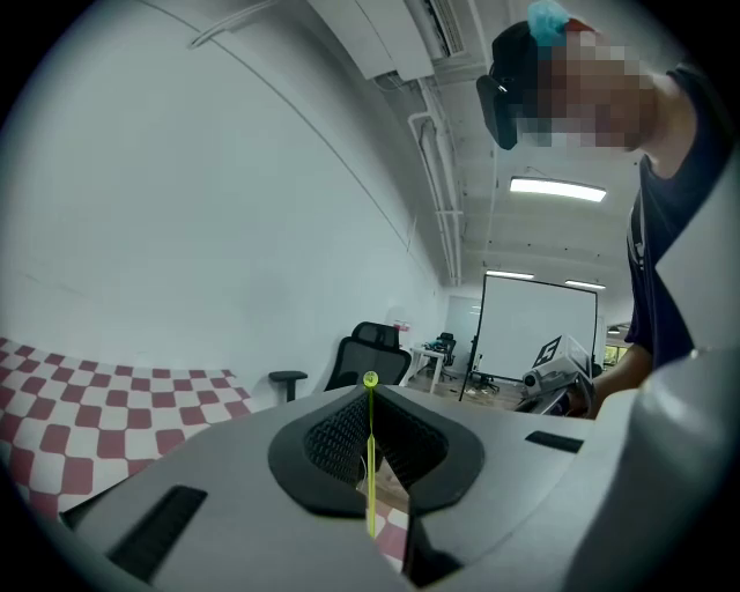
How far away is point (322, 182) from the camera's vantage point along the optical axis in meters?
0.937

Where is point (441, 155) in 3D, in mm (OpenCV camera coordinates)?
(684, -1355, 1335)

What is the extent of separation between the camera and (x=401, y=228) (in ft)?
6.579

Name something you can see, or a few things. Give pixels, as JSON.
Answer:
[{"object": "thin yellow-green star stick", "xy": [370, 464]}]

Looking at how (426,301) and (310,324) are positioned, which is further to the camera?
(426,301)

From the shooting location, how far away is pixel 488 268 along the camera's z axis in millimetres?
4229

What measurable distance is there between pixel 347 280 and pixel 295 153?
87.3cm

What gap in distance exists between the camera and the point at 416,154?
2190 mm

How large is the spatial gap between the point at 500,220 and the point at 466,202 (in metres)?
0.909

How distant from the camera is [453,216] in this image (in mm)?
2185

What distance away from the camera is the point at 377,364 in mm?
1091

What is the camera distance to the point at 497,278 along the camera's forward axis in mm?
1375

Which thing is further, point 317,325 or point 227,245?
point 317,325

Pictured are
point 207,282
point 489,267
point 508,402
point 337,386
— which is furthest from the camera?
point 489,267

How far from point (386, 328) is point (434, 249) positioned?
2.820m

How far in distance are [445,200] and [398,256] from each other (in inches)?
39.29

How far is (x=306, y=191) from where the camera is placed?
86.5cm

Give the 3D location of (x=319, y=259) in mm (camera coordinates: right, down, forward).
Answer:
(-302, -224, 1021)
